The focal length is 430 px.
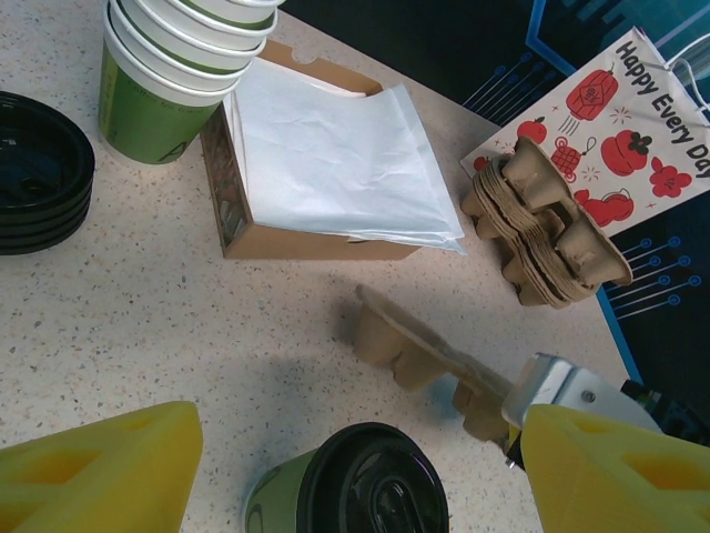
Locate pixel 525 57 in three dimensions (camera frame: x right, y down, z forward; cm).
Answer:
(27.9, -34.1, 70.0)

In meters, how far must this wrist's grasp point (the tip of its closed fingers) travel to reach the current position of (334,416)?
0.273

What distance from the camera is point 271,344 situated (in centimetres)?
34.5

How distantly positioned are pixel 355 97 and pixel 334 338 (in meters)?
0.285

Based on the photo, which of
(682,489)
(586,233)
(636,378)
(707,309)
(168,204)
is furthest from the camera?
(636,378)

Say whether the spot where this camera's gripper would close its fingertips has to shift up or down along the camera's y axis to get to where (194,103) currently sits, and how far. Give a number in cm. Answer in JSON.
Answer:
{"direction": "up", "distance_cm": 14.0}

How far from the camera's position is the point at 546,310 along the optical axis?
0.634m

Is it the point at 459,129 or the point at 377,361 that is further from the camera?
the point at 459,129

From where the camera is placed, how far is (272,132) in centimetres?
39.6

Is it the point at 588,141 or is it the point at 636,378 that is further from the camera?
the point at 636,378

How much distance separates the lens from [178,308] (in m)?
0.313

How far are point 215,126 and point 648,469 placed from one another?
1.216 feet

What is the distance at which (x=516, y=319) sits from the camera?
574 millimetres

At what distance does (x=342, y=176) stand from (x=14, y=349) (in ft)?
0.950

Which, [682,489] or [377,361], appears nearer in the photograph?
[682,489]

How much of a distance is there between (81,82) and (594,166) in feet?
1.914

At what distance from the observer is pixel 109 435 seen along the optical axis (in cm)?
7.4

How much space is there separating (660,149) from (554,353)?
0.950 feet

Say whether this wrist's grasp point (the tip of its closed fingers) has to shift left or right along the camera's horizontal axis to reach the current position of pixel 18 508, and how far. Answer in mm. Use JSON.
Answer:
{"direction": "left", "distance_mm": 46}

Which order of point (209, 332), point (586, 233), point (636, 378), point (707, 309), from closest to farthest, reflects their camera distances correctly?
point (209, 332), point (586, 233), point (707, 309), point (636, 378)

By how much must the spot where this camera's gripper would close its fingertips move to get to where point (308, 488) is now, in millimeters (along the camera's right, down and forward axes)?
(-23, 70, 109)

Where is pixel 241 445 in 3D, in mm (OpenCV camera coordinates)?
(-79, 124, 297)

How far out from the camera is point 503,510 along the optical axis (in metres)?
0.412

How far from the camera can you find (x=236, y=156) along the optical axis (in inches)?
14.22

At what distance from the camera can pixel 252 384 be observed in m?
0.321

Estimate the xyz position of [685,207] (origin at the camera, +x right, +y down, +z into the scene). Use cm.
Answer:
(56.6, -10.1, 73.2)

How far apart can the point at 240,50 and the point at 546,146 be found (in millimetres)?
471
